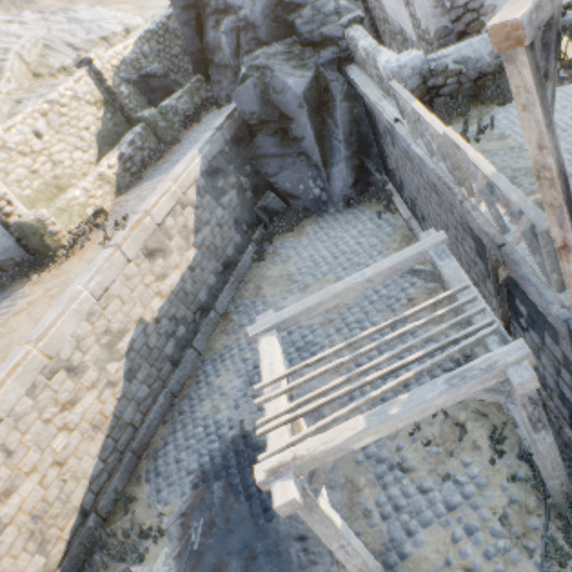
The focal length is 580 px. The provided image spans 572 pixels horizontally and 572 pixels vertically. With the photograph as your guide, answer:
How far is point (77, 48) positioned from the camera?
2601cm

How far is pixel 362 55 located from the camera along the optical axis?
14.6 metres

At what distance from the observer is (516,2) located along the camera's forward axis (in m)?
4.00

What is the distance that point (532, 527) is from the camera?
7333mm

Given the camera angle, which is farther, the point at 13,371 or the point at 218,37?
the point at 218,37

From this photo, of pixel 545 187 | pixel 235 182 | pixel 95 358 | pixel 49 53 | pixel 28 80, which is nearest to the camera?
pixel 545 187

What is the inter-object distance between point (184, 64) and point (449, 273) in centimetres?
1856

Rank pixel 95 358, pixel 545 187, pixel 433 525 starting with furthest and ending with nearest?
pixel 95 358
pixel 433 525
pixel 545 187

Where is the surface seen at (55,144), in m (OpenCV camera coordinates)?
(-6.25, -3.89, 17.40)

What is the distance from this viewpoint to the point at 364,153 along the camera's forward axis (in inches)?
688

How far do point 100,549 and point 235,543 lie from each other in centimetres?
316

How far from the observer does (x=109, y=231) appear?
15.4 m

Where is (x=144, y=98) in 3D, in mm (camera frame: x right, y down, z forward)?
(-4622, -6283, 20835)

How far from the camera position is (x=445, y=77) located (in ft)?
35.3

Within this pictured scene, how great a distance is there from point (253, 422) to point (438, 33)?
8401 millimetres

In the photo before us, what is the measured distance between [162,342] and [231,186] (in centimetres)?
587

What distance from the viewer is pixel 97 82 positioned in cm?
1919

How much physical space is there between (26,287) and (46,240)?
1.25 metres

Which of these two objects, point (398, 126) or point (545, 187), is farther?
point (398, 126)

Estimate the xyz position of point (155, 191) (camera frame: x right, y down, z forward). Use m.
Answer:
(-3.26, -2.41, 15.79)

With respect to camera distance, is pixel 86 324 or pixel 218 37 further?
pixel 218 37

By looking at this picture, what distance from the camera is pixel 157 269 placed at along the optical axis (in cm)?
1480

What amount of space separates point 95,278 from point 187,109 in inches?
397
